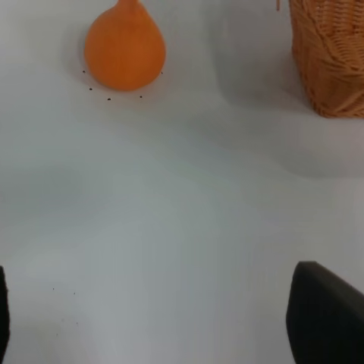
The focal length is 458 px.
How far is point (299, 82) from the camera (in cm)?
50.2
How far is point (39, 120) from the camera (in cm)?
45.6
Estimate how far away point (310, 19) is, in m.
0.423
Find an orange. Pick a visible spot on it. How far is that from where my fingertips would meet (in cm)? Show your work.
Where the fingertips would meet: at (150, 297), depth ≈ 12.4 cm
Orange: at (124, 47), depth ≈ 43.9 cm
Ahead = object depth - fingertip depth = 43.9 - 12.4 = 31.5 cm
Right of the fingertips ≈ -1.6 cm
Down from the fingertips ≈ -16.1 cm
Straight-line distance = sqrt(ahead^2 + right^2 + down^2) = sqrt(31.5^2 + (-1.6)^2 + (-16.1)^2) = 35.4 cm
